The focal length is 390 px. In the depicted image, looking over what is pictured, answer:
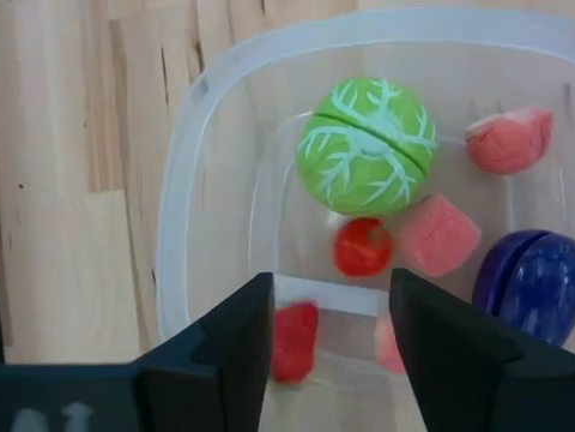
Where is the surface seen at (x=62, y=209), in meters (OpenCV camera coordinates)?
(-0.127, -0.004, 0.221)

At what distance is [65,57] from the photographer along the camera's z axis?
21.9 centimetres

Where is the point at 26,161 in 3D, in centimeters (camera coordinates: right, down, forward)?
(-15.1, -3.2, 22.6)

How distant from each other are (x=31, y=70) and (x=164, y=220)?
0.148 meters

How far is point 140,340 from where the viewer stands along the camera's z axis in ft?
0.685

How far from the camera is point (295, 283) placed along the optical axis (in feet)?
0.593

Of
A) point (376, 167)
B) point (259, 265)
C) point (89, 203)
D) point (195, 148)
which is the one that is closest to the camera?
point (376, 167)

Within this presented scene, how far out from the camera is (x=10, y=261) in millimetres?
231

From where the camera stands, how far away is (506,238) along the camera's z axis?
141 mm

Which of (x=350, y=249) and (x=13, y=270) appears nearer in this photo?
(x=350, y=249)

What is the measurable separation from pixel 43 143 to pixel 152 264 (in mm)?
97

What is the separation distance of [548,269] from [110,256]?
0.667 ft

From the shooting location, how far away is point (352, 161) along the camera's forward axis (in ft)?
0.426

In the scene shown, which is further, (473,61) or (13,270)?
(13,270)

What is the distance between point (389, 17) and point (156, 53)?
0.420 feet

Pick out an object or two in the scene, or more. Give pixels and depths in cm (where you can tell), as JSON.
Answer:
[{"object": "green cabbage", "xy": [365, 147], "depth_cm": 12.8}, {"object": "red tomato", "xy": [363, 245], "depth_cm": 15.4}, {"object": "clear tupperware", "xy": [182, 180]}]

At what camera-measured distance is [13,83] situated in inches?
8.98

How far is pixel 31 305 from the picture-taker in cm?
22.7
